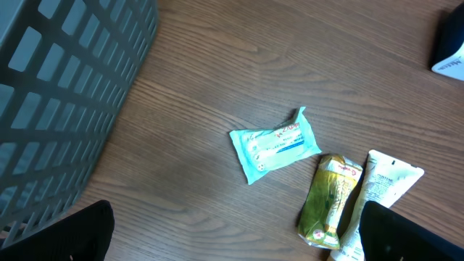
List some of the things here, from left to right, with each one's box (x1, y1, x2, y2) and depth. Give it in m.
gray plastic basket: [0, 0, 157, 248]; 0.185 m
light blue tissue packet: [230, 107, 321, 185]; 0.351 m
green plastic packet: [298, 154, 362, 249]; 0.341 m
white tube: [328, 150, 424, 261]; 0.357 m

